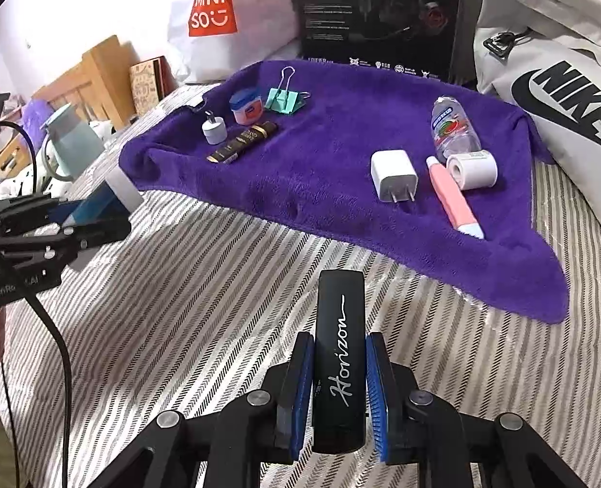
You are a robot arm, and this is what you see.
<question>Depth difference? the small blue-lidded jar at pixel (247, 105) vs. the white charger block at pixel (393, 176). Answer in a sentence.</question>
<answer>Compared with the white charger block at pixel (393, 176), the small blue-lidded jar at pixel (247, 105) is farther from the lens by 9.7 cm.</answer>
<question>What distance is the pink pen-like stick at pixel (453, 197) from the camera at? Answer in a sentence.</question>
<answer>The z-distance from the camera to the pink pen-like stick at pixel (453, 197) is 18.6 cm.</answer>
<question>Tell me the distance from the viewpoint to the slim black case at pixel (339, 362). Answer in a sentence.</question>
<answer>The camera sees the slim black case at pixel (339, 362) at a depth of 10.7 cm.</answer>
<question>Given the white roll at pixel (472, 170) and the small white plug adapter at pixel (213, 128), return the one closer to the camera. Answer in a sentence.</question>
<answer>Comparing the white roll at pixel (472, 170) with the small white plug adapter at pixel (213, 128), the nearer to the camera is the white roll.</answer>
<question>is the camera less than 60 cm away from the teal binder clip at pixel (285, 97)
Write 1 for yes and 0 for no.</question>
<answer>1</answer>
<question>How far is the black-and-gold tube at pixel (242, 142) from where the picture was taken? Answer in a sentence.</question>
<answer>Along the camera's viewing axis, the black-and-gold tube at pixel (242, 142) is 26.5 cm out.</answer>
